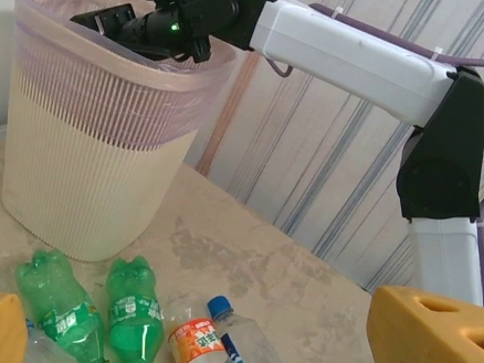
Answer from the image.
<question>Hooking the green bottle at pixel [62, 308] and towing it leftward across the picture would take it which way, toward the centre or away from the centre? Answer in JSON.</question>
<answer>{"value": "away from the centre"}</answer>
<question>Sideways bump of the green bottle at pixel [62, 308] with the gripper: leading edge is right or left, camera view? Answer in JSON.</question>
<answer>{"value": "left"}</answer>
